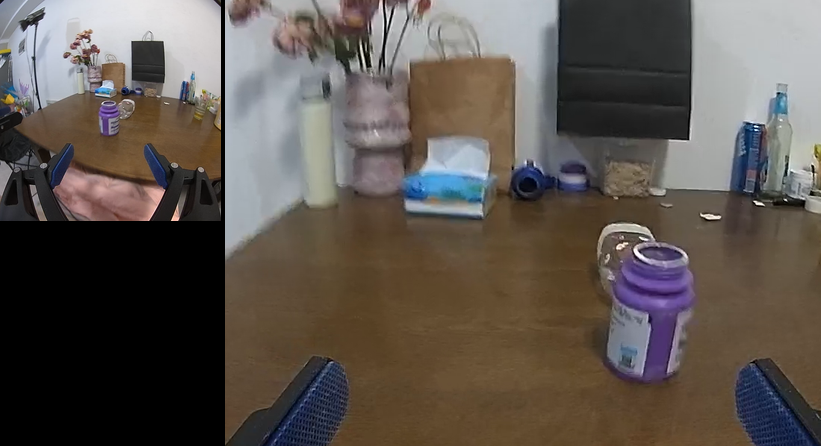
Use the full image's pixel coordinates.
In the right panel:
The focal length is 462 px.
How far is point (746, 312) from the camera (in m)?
0.45
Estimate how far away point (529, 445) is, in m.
0.27
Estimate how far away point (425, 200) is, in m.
0.71
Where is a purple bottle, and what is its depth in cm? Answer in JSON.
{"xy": [649, 313], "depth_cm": 31.8}
